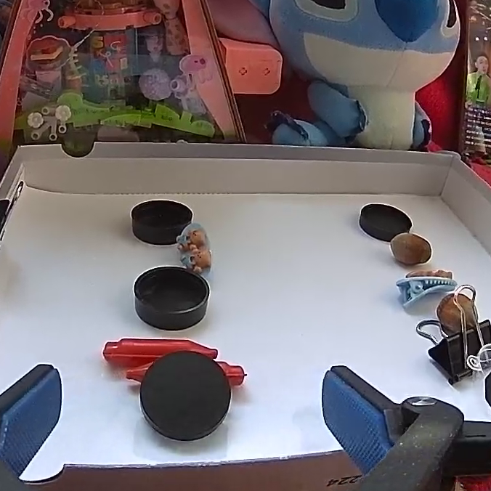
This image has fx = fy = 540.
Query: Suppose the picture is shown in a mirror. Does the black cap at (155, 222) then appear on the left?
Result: no
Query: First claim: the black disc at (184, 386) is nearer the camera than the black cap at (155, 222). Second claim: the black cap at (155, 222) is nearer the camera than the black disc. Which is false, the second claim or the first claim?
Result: the second claim
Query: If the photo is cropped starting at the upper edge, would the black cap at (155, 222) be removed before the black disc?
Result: yes
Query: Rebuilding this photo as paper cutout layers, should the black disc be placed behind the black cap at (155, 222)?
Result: no
